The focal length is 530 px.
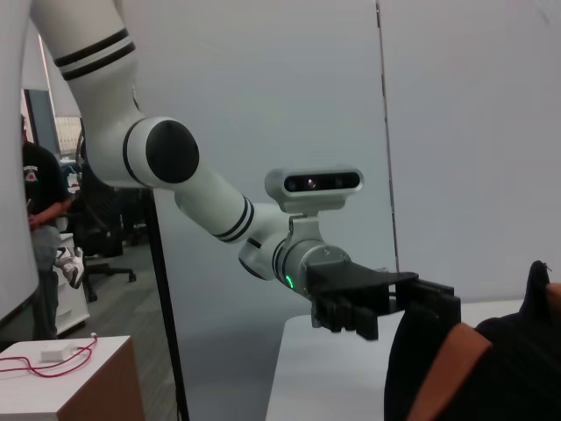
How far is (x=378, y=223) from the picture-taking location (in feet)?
2.80

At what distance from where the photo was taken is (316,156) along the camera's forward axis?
846mm

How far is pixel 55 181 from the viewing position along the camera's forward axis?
273.8cm

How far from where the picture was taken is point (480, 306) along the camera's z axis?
32.88 inches

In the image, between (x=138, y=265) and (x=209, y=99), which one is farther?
(x=138, y=265)

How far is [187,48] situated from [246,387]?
58.0 cm

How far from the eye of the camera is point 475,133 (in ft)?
2.68

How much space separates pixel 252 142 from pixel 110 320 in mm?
2447

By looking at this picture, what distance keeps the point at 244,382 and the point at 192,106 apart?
1.587ft

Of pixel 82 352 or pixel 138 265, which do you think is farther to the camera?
pixel 138 265

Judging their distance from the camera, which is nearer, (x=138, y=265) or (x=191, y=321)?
(x=191, y=321)

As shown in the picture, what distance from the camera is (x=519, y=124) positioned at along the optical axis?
0.81m

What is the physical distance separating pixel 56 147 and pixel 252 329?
374.5cm

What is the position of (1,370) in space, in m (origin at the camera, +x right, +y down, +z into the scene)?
(-0.674, 0.375, 1.264)

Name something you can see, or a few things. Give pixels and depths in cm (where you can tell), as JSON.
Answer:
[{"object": "side table", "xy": [66, 369], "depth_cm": 123.5}, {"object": "bystander", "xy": [39, 188]}]

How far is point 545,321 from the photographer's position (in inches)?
14.51

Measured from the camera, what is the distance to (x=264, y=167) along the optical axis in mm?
859

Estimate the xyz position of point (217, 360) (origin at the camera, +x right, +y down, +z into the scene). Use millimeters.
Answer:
(-121, 263, 939)
